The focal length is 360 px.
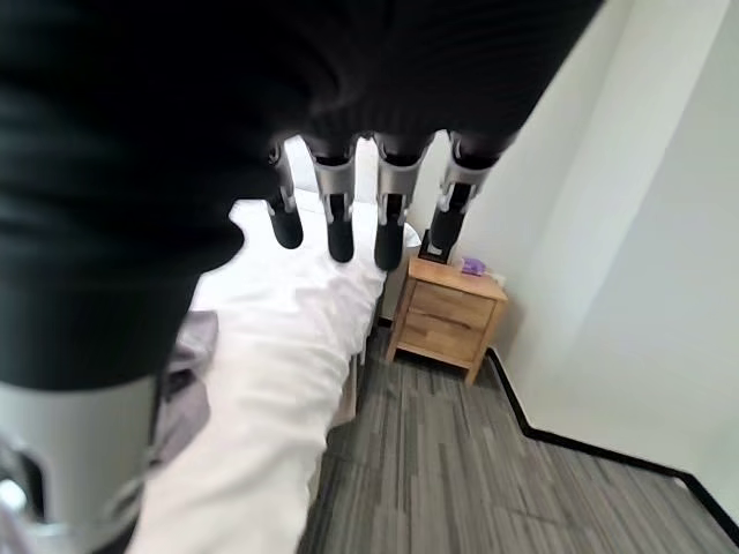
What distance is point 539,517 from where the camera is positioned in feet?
3.540

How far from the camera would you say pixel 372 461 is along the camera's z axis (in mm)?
1140

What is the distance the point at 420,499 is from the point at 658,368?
99.0 centimetres

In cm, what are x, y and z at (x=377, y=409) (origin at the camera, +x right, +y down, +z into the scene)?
(9.3, 42.6, 135.5)

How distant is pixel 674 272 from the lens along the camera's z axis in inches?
47.90

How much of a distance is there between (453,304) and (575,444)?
72.1cm

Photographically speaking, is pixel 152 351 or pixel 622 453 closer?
pixel 152 351

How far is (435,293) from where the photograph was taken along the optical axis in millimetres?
1644

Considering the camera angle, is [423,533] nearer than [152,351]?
No

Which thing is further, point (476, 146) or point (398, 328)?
point (398, 328)

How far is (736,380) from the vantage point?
1227 mm

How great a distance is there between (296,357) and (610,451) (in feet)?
5.012

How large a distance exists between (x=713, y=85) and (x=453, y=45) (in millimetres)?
1549

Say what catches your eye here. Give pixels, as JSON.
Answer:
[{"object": "wooden nightstand", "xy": [445, 315]}]

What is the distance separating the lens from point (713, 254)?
3.817 feet

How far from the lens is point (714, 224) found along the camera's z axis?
1.142m

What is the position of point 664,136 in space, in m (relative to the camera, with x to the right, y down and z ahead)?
(1.000, -0.506, 1.163)

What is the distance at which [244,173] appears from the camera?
6.9 cm
